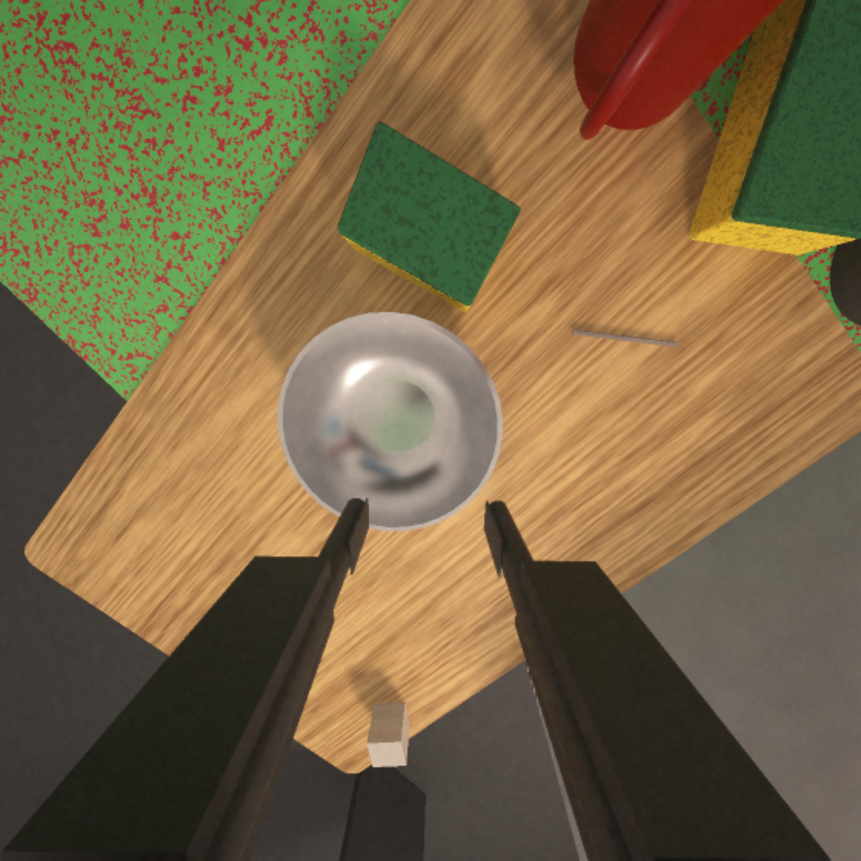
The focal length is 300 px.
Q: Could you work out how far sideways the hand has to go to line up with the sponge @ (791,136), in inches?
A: 7.0 inches right
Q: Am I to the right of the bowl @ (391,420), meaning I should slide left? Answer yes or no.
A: yes
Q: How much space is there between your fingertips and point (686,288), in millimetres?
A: 228 millimetres
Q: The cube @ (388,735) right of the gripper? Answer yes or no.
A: no
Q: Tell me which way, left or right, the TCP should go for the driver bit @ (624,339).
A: right
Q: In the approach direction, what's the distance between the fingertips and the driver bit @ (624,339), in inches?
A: 4.6 inches
